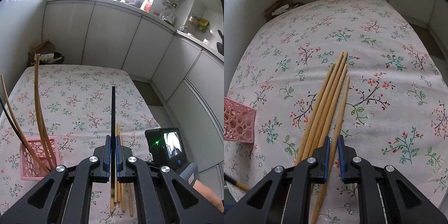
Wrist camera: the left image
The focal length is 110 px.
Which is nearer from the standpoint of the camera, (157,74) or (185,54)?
(185,54)

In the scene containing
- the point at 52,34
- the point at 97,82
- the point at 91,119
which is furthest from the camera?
the point at 52,34

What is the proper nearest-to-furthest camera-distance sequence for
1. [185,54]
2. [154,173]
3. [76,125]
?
[154,173] → [76,125] → [185,54]

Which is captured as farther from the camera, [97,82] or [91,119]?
[97,82]

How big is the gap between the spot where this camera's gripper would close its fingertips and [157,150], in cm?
7.2

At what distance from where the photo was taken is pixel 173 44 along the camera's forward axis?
76.3cm

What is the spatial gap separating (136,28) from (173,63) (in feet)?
1.55

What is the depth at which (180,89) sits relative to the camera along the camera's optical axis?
76.9 centimetres

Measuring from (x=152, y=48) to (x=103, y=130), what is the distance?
0.97 m

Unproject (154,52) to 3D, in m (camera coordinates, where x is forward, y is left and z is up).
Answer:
(0.894, -0.428, 0.601)

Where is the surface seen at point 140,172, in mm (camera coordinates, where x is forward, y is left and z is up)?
(61, -19, -41)

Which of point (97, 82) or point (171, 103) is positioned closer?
point (97, 82)

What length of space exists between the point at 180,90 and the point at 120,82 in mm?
617

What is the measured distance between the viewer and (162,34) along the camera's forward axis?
28.61 inches

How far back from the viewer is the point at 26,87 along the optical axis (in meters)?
0.32

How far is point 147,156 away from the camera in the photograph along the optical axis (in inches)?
11.57

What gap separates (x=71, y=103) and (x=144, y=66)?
0.94 metres

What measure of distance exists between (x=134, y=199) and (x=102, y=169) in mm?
231

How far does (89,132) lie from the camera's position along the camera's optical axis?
301 millimetres

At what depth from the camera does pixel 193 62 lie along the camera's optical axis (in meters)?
0.60

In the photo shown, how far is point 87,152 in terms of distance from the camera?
26.0 centimetres

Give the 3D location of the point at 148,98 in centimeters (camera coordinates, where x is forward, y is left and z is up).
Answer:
(104.3, -37.4, 14.5)

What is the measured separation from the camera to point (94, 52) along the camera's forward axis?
828 mm

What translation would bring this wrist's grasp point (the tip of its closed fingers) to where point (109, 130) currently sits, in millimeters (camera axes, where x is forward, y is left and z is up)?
(193, 11, -20)

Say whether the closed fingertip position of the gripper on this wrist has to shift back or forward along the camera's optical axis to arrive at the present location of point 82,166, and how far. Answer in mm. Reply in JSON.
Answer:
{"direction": "back", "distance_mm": 62}

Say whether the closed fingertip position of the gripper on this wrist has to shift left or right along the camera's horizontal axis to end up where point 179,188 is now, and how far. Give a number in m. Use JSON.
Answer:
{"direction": "right", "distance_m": 0.040}

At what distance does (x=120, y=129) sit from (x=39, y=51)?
0.75 metres
